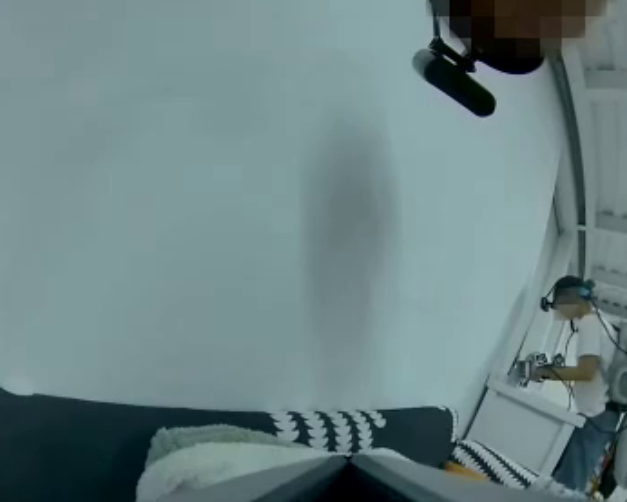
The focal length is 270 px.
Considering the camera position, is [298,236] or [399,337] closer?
[298,236]

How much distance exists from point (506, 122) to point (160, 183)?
3.656 feet

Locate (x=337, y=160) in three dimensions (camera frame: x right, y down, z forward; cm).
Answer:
(4.0, -15.8, 47.8)

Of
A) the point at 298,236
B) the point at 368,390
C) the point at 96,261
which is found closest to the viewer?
the point at 96,261

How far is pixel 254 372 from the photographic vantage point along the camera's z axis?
1.369 feet

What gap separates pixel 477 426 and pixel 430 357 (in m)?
0.70

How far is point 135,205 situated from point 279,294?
24.2 cm

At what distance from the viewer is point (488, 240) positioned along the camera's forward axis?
0.86 m

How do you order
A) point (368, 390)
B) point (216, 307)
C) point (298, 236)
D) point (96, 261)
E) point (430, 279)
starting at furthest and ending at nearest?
point (430, 279)
point (368, 390)
point (298, 236)
point (216, 307)
point (96, 261)

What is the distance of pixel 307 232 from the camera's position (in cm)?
45.7

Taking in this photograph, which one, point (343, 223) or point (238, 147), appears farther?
point (343, 223)

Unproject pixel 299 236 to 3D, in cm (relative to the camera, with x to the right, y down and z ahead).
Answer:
(-2.2, -2.4, 45.0)

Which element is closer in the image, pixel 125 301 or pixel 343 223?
pixel 125 301

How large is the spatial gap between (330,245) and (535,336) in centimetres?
294.2

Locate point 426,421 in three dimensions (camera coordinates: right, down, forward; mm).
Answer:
(326, 482, 644)

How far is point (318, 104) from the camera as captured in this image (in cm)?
44.7

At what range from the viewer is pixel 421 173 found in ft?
2.00

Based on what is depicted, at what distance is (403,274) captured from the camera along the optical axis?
0.61m

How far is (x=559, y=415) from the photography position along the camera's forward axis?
0.75m

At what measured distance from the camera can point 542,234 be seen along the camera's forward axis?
1.31 metres

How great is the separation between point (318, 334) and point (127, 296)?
315mm

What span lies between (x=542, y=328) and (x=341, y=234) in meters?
2.94

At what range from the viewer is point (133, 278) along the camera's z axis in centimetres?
31.8
